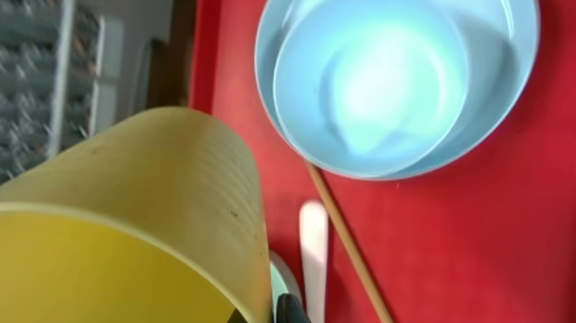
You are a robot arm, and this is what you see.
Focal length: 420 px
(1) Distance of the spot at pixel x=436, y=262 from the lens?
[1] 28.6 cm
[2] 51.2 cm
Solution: [1]
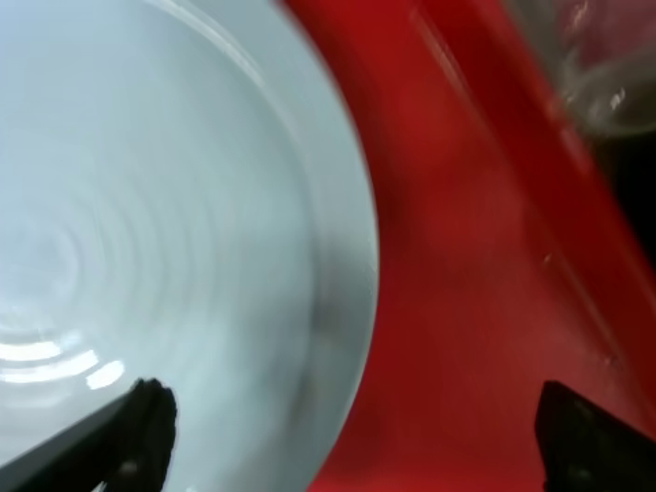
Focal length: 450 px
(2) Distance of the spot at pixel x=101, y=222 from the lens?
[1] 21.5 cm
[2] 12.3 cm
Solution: [2]
